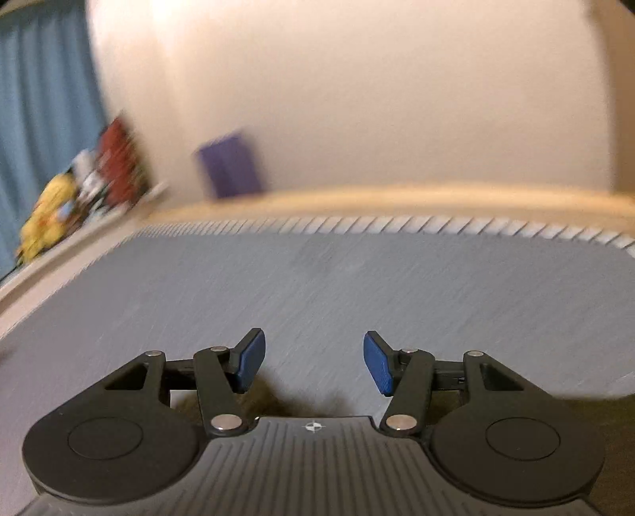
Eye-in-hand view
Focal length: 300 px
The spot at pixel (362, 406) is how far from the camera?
~8.8in.
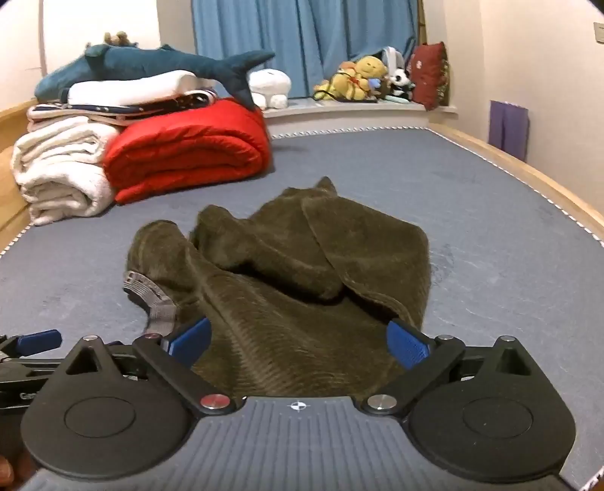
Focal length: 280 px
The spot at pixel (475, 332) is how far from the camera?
~12.5in.
